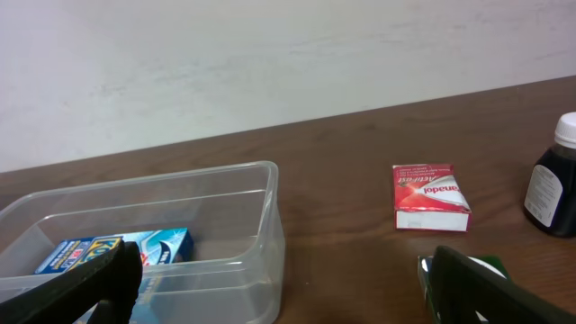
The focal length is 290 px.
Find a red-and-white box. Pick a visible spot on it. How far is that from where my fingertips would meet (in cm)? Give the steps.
Where the fingertips would meet: at (284, 268), depth ≈ 9.5 cm
Red-and-white box: at (430, 205), depth ≈ 29.4 cm
Forward = object depth − fingertip depth = 29.4 − 9.5 = 19.9 cm
Right of the fingertips ≈ 14.7 cm
Down from the fingertips ≈ 1.1 cm
Distance = √(forward² + right² + down²) = √(19.9² + 14.7² + 1.1²) = 24.8 cm
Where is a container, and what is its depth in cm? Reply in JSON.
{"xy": [220, 288], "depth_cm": 21.0}
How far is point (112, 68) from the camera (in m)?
0.572
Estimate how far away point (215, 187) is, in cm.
30.9
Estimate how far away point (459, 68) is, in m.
0.562
